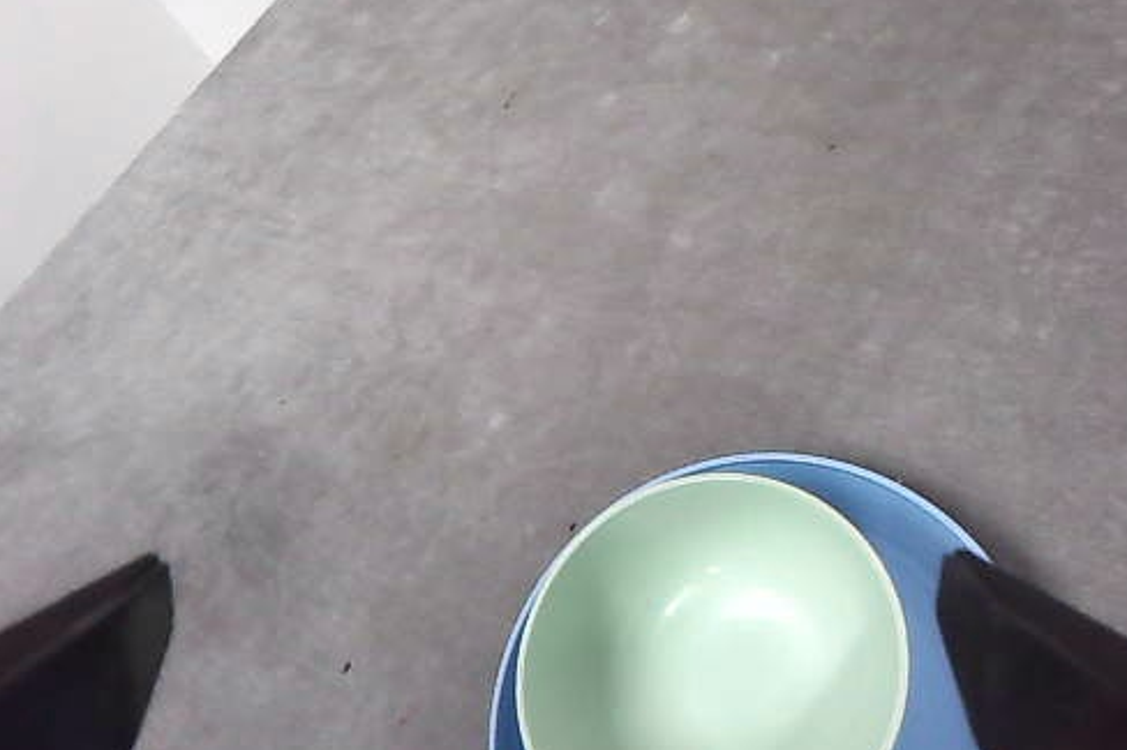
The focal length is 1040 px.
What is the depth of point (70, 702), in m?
0.10
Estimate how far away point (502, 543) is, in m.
0.48
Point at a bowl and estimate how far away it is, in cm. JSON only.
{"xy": [712, 668], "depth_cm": 40.1}
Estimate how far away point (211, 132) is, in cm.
81.9
